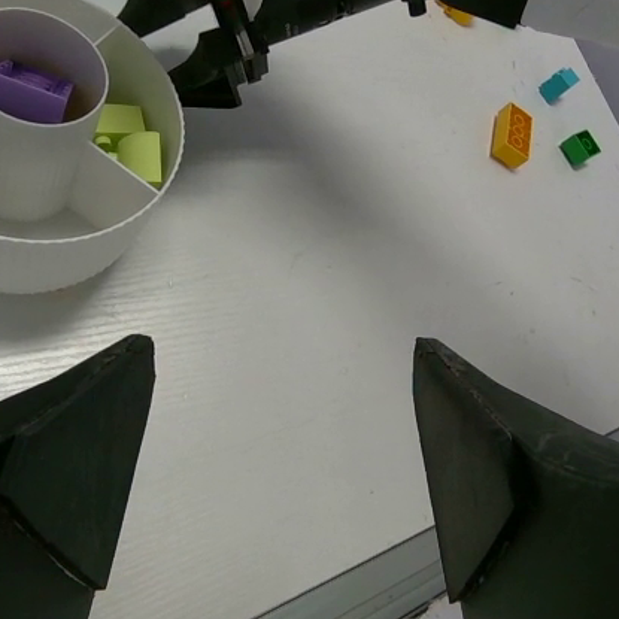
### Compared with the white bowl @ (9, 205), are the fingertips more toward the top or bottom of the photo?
bottom

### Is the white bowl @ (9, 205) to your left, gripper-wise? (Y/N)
Y

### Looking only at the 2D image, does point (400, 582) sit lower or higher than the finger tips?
lower

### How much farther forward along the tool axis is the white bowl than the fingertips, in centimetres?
14 centimeters

